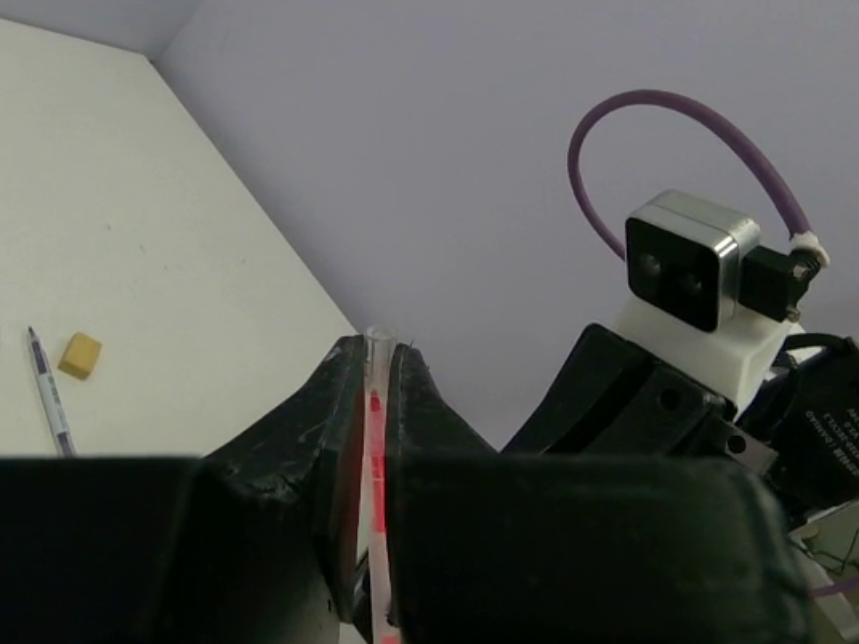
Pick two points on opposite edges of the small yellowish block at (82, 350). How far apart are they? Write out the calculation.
Actual size ≈ 3.2 cm
Endpoints: (72, 374), (89, 337)
Size in pixels = √((89 − 72)² + (374 − 337)²) = 41 px
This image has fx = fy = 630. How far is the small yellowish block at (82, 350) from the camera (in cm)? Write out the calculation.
Depth = focal length × actual size ÷ size in pixels = 630 × 3.2 ÷ 41 = 49.2 cm
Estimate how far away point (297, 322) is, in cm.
76.6
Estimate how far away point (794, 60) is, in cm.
67.7
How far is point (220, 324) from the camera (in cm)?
64.9
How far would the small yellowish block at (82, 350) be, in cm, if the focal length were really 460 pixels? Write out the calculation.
Depth = focal length × actual size ÷ size in pixels = 460 × 3.2 ÷ 41 = 35.9 cm
